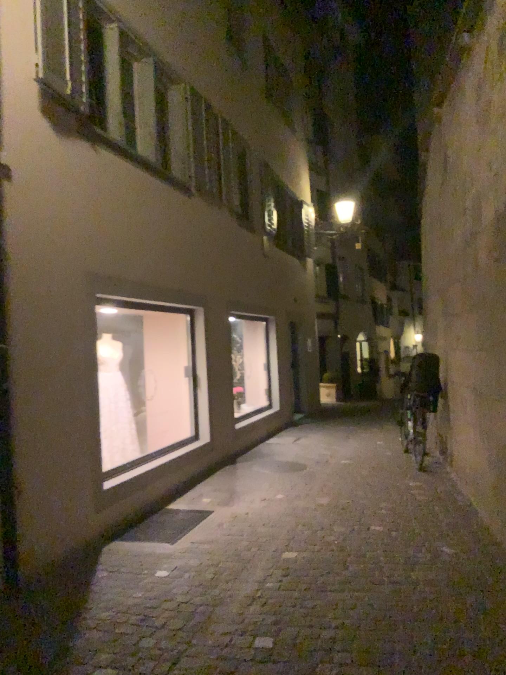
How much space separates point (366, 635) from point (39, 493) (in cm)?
245

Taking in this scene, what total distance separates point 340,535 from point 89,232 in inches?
126

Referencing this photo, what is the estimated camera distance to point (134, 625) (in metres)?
3.18

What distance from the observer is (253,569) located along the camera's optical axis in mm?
3834

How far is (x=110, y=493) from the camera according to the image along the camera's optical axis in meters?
4.95

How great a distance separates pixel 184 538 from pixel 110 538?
629 mm

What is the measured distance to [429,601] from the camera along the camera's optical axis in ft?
10.4

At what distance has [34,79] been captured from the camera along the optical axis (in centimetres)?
417

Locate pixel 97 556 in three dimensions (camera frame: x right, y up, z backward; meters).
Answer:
(-1.14, -1.68, -4.19)

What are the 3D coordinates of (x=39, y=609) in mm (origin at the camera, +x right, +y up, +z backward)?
(-1272, -1670, -3387)

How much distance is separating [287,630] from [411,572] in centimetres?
98

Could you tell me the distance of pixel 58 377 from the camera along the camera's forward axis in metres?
4.39

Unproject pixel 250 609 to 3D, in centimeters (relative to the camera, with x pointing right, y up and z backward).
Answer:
(-1, -162, -328)

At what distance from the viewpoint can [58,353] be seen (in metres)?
4.40

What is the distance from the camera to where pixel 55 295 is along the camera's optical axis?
4.40 metres

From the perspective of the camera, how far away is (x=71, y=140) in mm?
4688
